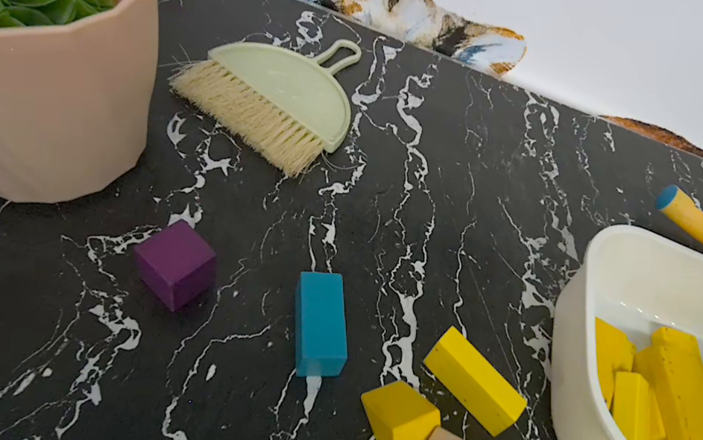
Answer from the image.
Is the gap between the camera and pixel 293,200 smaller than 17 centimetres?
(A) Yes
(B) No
B
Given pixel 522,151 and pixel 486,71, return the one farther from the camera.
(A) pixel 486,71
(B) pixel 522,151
A
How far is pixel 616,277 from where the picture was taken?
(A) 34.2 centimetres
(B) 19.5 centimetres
A
